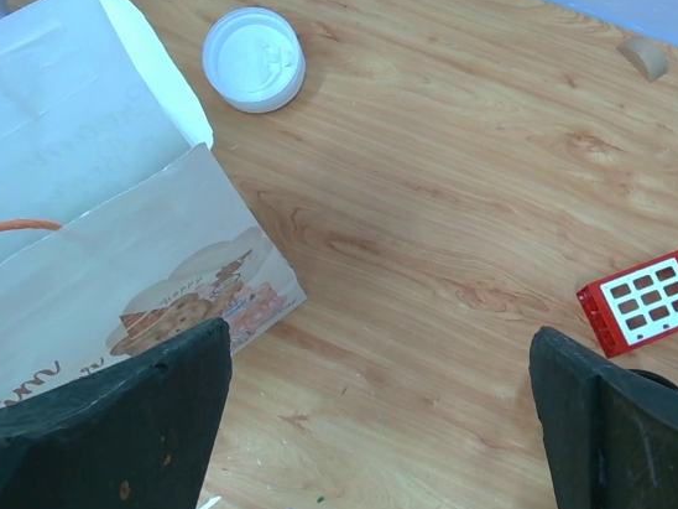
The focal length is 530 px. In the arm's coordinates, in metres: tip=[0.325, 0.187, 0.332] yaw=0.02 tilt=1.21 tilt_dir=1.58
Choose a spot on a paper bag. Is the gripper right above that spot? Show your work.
Paper bag: at (163, 260)
Where the gripper would land: (390, 410)
Error right in the picture: about -0.110 m
Error up in the picture: about 0.057 m
Picture right, in the arm's axes = (cos(yaw), sin(yaw)) = (cos(0.02), sin(0.02)) = (1.000, 0.020)
Picture up, in the arm's axes = (-sin(yaw), cos(yaw)) = (-0.020, 1.000)
Move = error right * picture right + error up * picture up = -0.110 * (1.000, 0.020) + 0.057 * (-0.020, 1.000) = (-0.111, 0.055) m
New position = tip + move = (0.325, 0.187) + (-0.111, 0.055) = (0.214, 0.242) m
Distance to move = sqrt((-0.111)^2 + 0.055^2) = 0.124 m
Lined up (within 0.02 m)? 0.124 >= 0.02, so no
